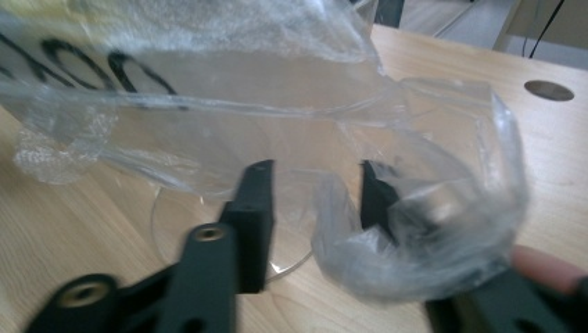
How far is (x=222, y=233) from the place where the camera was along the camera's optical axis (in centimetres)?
7.0

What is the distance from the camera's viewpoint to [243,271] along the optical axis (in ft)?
0.254

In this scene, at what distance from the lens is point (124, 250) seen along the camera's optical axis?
8.36 inches

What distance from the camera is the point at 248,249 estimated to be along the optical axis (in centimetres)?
7.6

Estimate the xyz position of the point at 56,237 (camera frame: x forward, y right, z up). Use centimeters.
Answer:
(22.1, -17.6, -5.3)

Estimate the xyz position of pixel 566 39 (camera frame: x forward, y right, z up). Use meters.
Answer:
(1.177, 1.071, 0.497)

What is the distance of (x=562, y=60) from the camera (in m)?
1.720

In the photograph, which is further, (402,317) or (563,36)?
(563,36)

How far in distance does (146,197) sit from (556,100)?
0.444 metres

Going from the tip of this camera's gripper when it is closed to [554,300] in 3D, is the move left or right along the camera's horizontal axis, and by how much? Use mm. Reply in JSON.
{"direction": "right", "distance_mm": 42}

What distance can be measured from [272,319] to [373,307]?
0.200 feet

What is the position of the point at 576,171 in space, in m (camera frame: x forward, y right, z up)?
(0.260, 0.246, -0.004)

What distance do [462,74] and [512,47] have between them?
4.386 feet

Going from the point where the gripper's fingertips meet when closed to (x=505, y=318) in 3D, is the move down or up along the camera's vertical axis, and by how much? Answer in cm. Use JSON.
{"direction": "down", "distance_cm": 1.9}

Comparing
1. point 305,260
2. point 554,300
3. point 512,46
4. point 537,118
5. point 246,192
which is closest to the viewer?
point 554,300

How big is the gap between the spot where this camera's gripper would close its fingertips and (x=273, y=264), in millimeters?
110

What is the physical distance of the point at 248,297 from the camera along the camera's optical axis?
0.616 ft

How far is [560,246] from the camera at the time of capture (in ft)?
0.683

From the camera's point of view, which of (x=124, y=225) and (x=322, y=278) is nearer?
(x=322, y=278)

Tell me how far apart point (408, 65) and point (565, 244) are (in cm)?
27.8

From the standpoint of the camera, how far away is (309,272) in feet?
0.652

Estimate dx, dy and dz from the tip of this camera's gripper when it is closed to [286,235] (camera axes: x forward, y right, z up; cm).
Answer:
(10.6, -1.4, -4.3)

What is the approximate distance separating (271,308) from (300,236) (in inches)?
2.11

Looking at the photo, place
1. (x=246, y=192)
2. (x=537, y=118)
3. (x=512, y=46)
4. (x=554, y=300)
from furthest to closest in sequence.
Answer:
(x=512, y=46), (x=537, y=118), (x=246, y=192), (x=554, y=300)

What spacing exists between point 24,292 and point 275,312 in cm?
16.3

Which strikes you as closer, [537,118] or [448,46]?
[537,118]

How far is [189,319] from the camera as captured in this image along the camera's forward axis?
0.163ft
